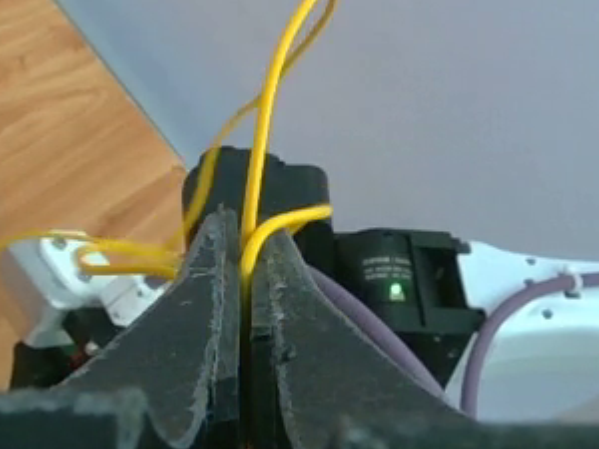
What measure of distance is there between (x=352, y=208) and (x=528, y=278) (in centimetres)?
49.8

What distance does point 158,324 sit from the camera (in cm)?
9.6

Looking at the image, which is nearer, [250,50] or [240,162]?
[240,162]

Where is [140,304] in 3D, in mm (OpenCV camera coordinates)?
(-65, 32, 355)

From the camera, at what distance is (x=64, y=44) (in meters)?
0.849

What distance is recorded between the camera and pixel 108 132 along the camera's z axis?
833 mm

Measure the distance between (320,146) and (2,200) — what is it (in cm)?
36.8

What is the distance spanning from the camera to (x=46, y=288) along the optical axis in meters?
0.337

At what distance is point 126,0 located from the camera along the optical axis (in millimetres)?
939

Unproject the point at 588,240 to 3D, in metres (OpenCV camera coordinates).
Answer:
(0.287, 0.014, 0.886)

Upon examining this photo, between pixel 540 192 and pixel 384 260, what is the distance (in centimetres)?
47.8

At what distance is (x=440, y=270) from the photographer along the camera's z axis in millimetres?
460

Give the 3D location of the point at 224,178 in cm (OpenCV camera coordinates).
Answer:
(-3.5, -2.2, 39.4)

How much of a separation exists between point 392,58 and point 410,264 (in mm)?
462

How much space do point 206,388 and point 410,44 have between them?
32.03 inches

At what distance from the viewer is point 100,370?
0.083m

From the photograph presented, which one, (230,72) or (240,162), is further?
(230,72)

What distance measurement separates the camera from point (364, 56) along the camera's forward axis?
2.886 ft

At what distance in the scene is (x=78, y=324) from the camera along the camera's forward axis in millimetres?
338

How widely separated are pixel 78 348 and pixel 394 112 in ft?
1.918
